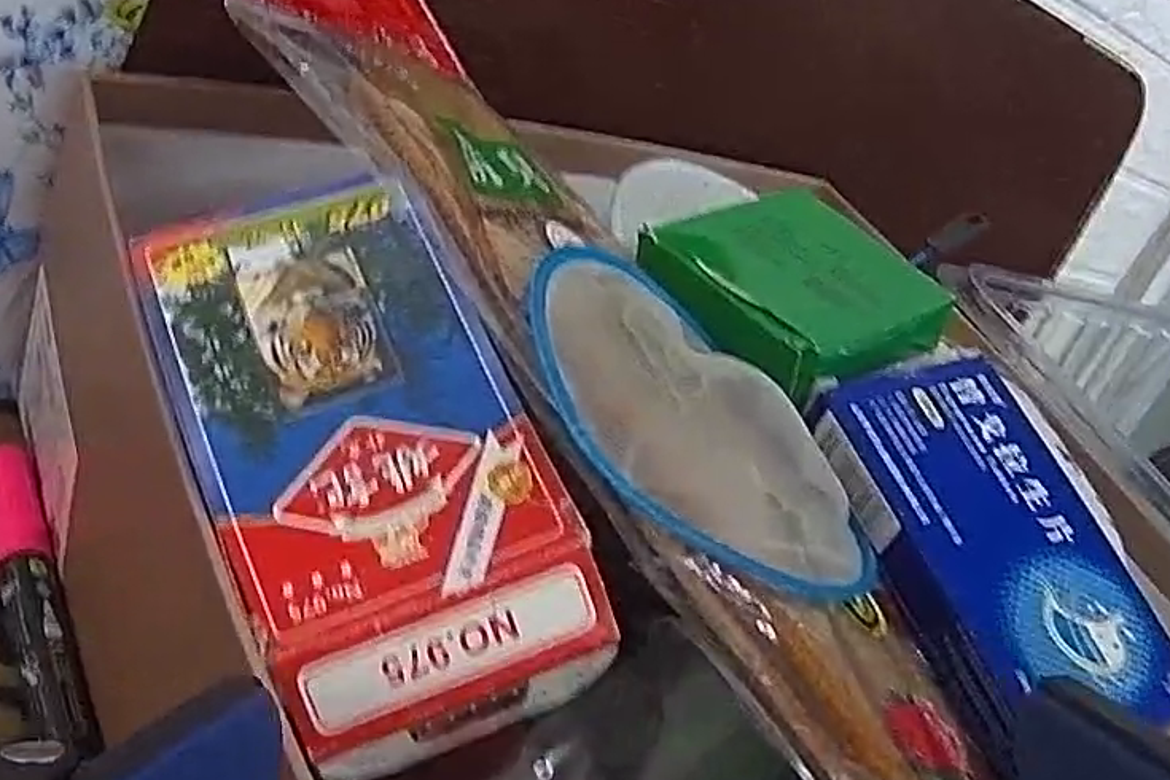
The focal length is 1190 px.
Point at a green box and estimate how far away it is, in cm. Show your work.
Position in the image: (791, 277)
Opposite edges: (697, 211), (892, 365)
Apparent size = √((892 − 697)² + (365 − 211)²) = 248 px
True size ≈ 6.1 cm
Distance = focal length × true size / apparent size = 1190 × 6.1 / 248 = 29.3 cm
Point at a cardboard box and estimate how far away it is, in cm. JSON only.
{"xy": [75, 341], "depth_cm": 25.9}
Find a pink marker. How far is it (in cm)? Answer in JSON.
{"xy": [27, 564], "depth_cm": 27.4}
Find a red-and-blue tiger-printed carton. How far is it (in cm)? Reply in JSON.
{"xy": [370, 468], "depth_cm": 19.4}
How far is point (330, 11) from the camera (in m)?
0.303
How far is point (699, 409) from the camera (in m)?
0.223
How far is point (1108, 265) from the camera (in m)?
0.751
